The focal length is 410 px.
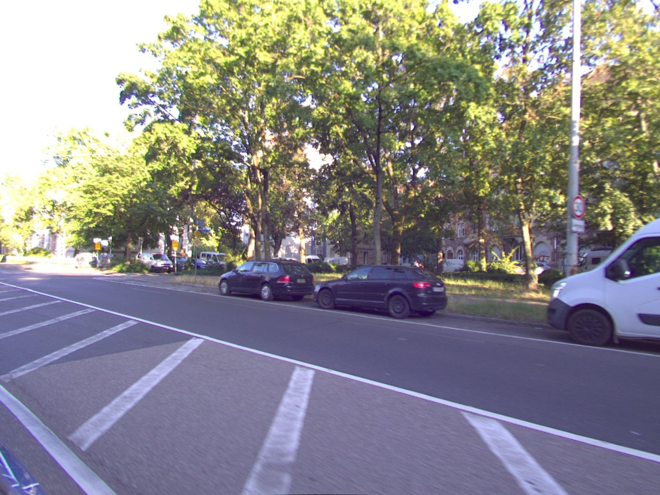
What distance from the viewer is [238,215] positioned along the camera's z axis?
33.9 meters

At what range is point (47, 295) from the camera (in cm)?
1296

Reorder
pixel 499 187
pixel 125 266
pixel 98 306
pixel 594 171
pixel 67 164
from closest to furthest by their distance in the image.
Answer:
pixel 98 306 < pixel 594 171 < pixel 499 187 < pixel 125 266 < pixel 67 164

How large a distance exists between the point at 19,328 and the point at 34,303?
3.97m

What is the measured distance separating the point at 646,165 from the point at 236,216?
98.1 ft

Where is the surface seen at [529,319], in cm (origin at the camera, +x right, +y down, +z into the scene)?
(511, 179, 1063)

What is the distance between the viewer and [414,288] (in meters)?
10.8

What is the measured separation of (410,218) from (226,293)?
1248 cm

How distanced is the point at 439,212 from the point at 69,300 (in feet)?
62.4

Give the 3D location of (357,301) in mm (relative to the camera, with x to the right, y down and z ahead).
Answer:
(803, 1504, 11834)

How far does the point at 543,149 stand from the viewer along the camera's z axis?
506 inches

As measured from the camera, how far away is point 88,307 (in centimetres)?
1043

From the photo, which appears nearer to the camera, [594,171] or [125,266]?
[594,171]

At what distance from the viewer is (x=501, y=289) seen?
671 inches

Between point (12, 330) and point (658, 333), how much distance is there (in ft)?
37.5

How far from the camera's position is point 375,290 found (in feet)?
37.4

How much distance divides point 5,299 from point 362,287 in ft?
33.4

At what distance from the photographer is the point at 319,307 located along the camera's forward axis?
1266 cm

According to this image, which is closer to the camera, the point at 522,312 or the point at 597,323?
the point at 597,323

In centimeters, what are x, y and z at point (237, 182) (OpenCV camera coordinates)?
(-542, -371, 2411)

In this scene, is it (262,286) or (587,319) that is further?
(262,286)

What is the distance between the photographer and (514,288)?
56.9 feet

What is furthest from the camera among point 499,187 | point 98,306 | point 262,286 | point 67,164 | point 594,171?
point 67,164
